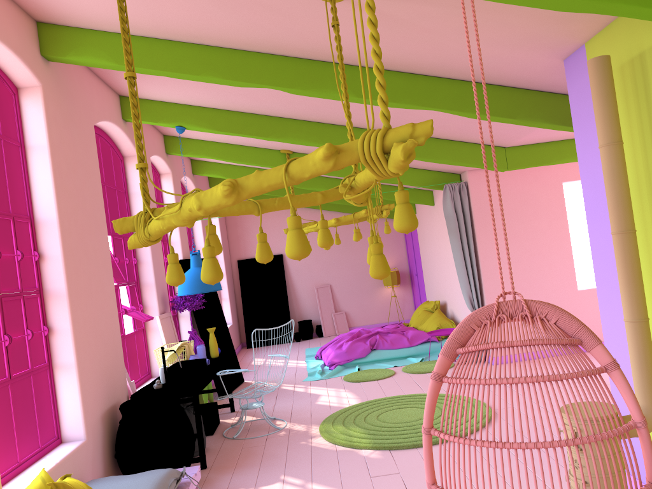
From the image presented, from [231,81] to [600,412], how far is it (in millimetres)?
3613

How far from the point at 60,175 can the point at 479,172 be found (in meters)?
5.92

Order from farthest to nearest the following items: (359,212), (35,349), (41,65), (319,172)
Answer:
(359,212) > (41,65) > (35,349) > (319,172)

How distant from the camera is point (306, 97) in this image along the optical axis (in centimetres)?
579

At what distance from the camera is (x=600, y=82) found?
10.6 ft

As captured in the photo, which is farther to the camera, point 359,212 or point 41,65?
point 359,212

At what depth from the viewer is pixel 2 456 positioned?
3712 millimetres

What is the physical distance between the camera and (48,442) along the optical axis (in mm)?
4333

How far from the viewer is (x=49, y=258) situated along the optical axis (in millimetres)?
4547

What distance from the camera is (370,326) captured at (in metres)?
14.4

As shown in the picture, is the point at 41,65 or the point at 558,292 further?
the point at 558,292

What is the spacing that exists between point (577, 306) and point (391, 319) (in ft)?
20.9

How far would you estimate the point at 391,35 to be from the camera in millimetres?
4020

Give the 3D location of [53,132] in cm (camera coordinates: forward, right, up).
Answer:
(467, -225, 98)

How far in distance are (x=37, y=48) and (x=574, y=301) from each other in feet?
24.9

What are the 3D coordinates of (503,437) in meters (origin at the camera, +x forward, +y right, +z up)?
(5.31, 1.67, -1.75)

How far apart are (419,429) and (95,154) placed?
4.25 metres

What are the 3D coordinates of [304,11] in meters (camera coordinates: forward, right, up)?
(3.82, -0.14, 1.62)

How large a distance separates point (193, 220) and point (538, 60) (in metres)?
2.92

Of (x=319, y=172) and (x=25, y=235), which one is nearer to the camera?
(x=319, y=172)

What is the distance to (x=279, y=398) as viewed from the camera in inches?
320

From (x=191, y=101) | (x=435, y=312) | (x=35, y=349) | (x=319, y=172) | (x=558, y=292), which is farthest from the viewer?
(x=435, y=312)

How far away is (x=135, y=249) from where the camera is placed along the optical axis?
7.14m
